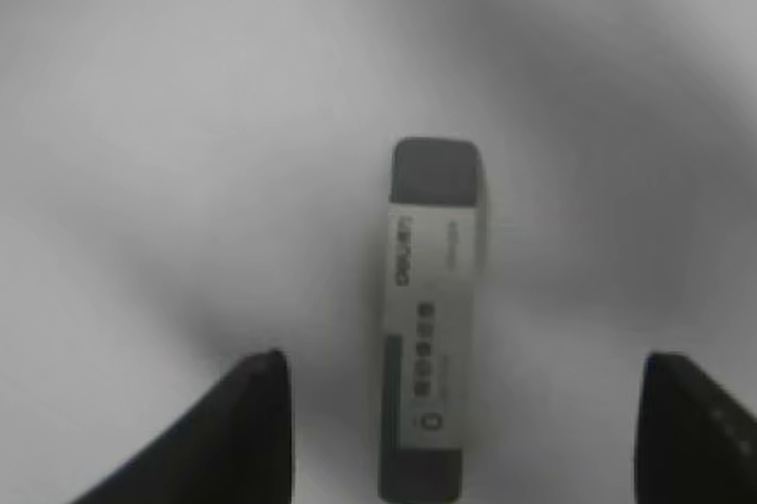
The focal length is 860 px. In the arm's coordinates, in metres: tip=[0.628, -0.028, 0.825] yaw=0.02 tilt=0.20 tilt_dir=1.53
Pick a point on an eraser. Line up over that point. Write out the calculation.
Eraser: pixel (432, 324)
Where the gripper would land: (458, 346)
Gap right in the picture ≈ -0.004 m
Gap up in the picture ≈ 0.004 m
Picture right, in the arm's axes = (cos(yaw), sin(yaw)) = (cos(0.02), sin(0.02)) = (1.000, 0.020)
Picture up, in the arm's axes = (-sin(yaw), cos(yaw)) = (-0.020, 1.000)
Move = gap right × picture right + gap up × picture up = -0.004 × (1.000, 0.020) + 0.004 × (-0.020, 1.000) = (-0.004, 0.004) m
Target = tip + move = (0.628, -0.028) + (-0.004, 0.004) = (0.624, -0.024) m
Length of the move = √((-0.004)² + 0.004²) = 0.006 m
Lined up before moving (within 0.02 m)? 0.006 < 0.02, so yes
